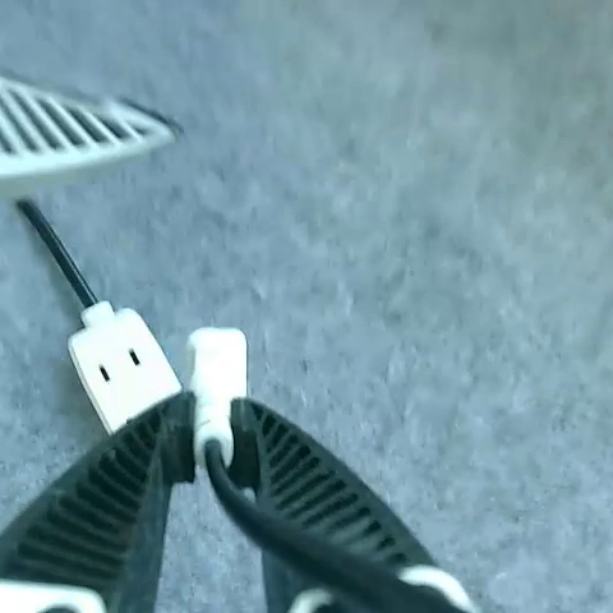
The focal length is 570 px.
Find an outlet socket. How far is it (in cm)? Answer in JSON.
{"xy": [121, 373], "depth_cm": 21.1}
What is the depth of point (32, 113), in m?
0.10
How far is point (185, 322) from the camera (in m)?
0.23
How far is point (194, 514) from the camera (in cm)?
21.6
